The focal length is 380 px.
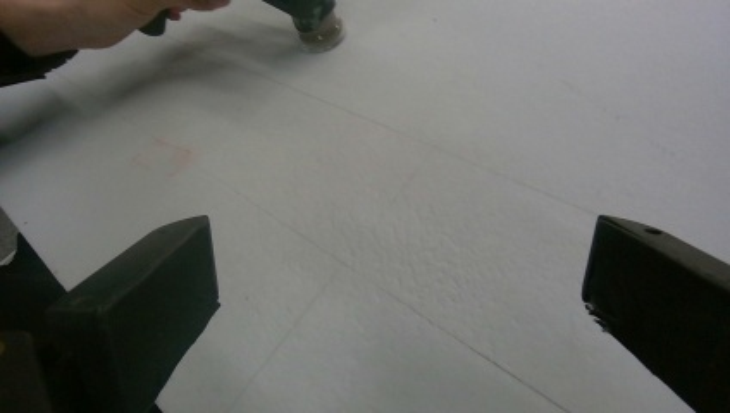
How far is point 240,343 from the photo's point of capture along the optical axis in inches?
7.49

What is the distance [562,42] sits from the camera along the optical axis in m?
0.265

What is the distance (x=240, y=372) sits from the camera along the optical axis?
0.183m

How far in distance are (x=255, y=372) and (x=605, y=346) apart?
6.28 inches

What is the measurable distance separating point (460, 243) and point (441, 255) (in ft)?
0.040

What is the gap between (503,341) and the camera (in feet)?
0.554

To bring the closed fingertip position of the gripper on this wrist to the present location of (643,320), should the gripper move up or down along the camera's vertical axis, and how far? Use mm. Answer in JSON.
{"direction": "down", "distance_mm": 17}

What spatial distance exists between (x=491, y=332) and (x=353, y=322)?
0.214 ft

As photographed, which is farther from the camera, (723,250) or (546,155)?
(546,155)

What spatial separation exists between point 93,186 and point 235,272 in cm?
14.8

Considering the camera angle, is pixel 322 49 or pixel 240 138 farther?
pixel 322 49

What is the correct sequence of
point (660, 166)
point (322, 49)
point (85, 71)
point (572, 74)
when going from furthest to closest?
point (85, 71), point (322, 49), point (572, 74), point (660, 166)

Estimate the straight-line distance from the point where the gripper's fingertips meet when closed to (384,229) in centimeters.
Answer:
9.8

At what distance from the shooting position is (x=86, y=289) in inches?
2.38

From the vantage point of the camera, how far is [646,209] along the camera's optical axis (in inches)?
7.44

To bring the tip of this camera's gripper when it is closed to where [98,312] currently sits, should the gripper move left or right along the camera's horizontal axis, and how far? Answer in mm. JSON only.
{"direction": "left", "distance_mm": 48}

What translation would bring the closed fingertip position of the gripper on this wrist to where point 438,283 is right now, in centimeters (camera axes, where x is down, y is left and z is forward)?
(3.2, -2.8, 7.6)

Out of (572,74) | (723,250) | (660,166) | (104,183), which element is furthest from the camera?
(104,183)

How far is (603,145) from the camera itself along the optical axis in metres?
0.214

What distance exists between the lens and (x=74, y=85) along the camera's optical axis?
0.352 meters

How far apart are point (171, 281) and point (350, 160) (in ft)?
0.584

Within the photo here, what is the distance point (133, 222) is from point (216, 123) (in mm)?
93

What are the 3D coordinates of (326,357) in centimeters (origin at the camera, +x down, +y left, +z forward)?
(7.3, 1.8, 17.9)

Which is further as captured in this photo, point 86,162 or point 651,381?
point 86,162

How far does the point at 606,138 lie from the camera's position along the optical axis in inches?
8.48

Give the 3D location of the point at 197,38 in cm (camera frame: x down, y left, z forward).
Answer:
(-16.1, 16.1, 35.7)

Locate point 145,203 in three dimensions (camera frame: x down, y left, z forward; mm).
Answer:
(-1, 149, 254)
